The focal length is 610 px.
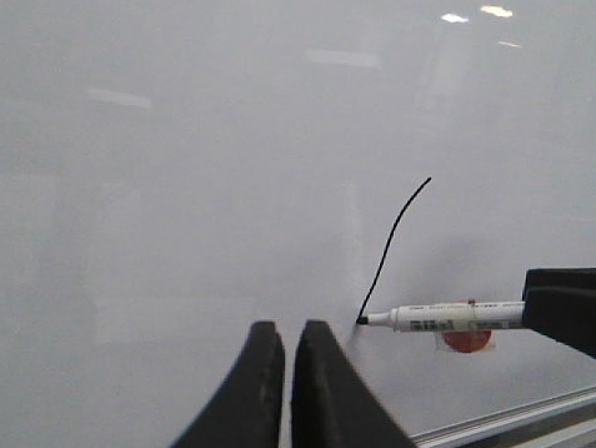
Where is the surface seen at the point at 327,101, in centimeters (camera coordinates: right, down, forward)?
(1.5, -6.0, 30.2)

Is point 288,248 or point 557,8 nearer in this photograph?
point 288,248

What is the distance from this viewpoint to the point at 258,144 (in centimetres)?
28.7

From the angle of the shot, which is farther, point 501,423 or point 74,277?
point 501,423

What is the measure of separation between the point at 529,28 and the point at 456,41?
6.5cm

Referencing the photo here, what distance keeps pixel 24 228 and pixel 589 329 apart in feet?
0.888

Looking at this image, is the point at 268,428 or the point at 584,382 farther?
the point at 584,382

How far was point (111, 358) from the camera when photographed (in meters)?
0.281

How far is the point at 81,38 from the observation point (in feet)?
0.736

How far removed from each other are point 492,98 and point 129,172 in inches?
9.15

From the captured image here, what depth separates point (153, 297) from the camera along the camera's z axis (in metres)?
0.283

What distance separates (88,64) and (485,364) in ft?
1.257

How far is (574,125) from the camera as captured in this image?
1.451 ft

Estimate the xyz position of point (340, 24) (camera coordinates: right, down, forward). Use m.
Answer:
(0.020, -0.095, 0.290)

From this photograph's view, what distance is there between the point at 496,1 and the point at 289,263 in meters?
0.190

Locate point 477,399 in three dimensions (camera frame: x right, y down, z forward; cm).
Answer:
(14.2, 13.8, 50.1)

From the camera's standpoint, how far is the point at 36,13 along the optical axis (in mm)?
213

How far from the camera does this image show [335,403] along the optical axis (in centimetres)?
8.5

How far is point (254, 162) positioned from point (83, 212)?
0.081 meters

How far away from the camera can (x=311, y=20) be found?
0.918 ft

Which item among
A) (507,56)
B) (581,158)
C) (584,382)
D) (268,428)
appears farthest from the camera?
(584,382)

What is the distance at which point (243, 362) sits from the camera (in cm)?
9.6

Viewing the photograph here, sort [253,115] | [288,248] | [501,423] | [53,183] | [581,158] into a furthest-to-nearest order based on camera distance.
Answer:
1. [501,423]
2. [581,158]
3. [288,248]
4. [253,115]
5. [53,183]
